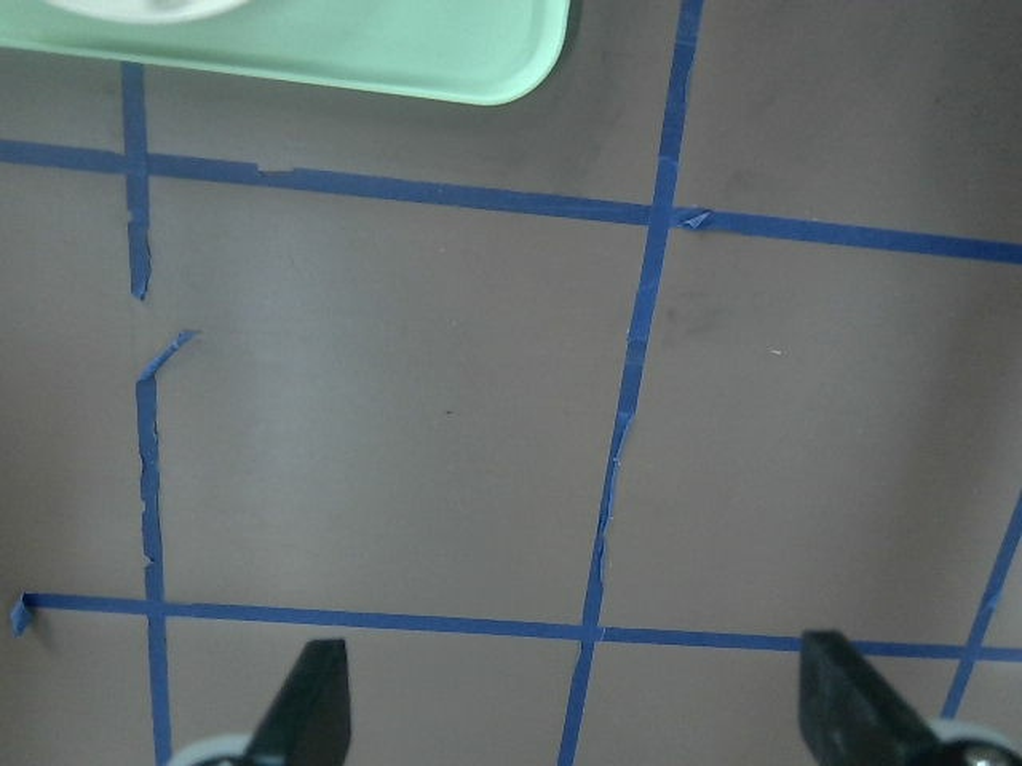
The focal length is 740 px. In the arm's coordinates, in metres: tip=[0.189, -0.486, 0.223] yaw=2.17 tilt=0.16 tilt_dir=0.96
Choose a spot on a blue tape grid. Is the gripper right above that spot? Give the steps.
Blue tape grid: pixel (136, 163)
Where the gripper would land: (514, 387)
Gap right in the image ≈ -0.170 m
Gap up in the image ≈ 0.115 m
Image right, in the arm's axes = (cos(yaw), sin(yaw)) = (cos(2.17), sin(2.17)) = (-0.564, 0.826)
Image up, in the arm's axes = (-sin(yaw), cos(yaw)) = (-0.826, -0.564)
Move = gap right × image right + gap up × image up = -0.170 × (-0.564, 0.826) + 0.115 × (-0.826, -0.564) = (0.001, -0.205) m
Goal = tip + move = (0.189, -0.486) + (0.001, -0.205) = (0.190, -0.691) m
Distance to move = √(0.001² + (-0.205)²) = 0.205 m
Lined up (within 0.02 m)? 0.205 ≥ 0.02, so no
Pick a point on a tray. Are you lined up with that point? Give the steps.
Tray: pixel (470, 51)
Where the gripper would land: (514, 387)
Gap right in the image ≈ -0.017 m
Gap up in the image ≈ 0.158 m
Image right, in the arm's axes = (cos(yaw), sin(yaw)) = (cos(2.17), sin(2.17)) = (-0.564, 0.826)
Image up, in the arm's axes = (-sin(yaw), cos(yaw)) = (-0.826, -0.564)
Move = gap right × image right + gap up × image up = -0.017 × (-0.564, 0.826) + 0.158 × (-0.826, -0.564) = (-0.121, -0.103) m
Goal = tip + move = (0.189, -0.486) + (-0.121, -0.103) = (0.068, -0.589) m
Distance to move = √((-0.121)² + (-0.103)²) = 0.159 m
Lined up (within 0.02 m)? 0.159 ≥ 0.02, so no
